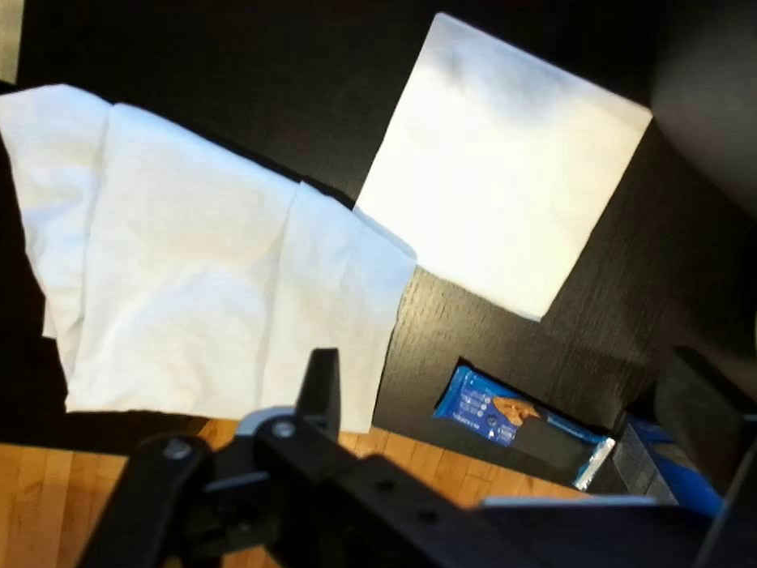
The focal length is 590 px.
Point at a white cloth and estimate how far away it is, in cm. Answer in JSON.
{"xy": [511, 140], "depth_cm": 42.6}
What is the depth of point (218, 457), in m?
0.12
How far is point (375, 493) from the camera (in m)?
0.09
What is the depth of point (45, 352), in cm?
78.1
